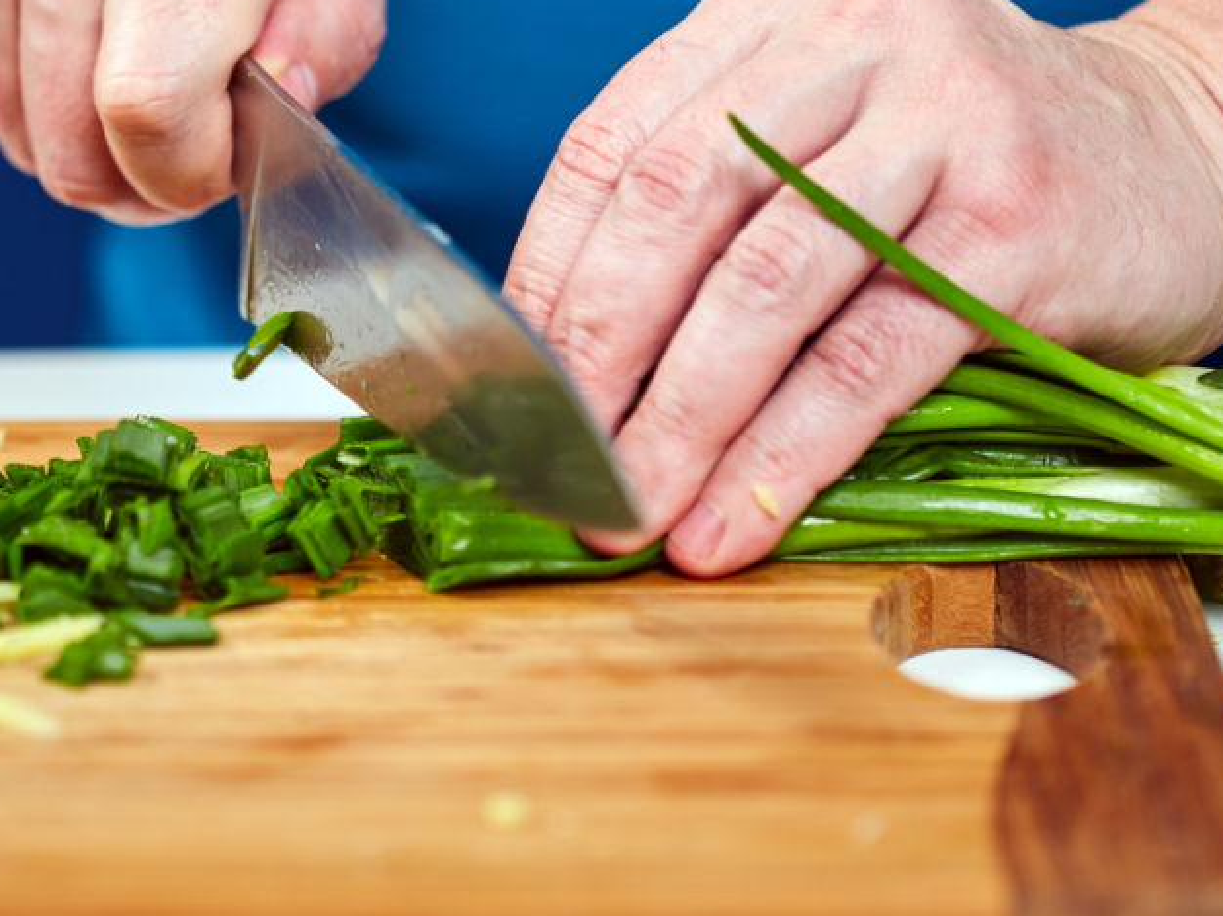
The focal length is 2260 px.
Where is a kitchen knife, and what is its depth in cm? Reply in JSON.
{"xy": [405, 319], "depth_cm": 43.3}
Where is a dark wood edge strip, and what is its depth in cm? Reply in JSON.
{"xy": [1132, 791], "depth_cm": 33.7}
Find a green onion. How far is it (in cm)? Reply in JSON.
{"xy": [1077, 364], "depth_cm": 42.1}
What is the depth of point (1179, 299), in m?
0.441
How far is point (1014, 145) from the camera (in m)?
0.418
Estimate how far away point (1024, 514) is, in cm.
43.0
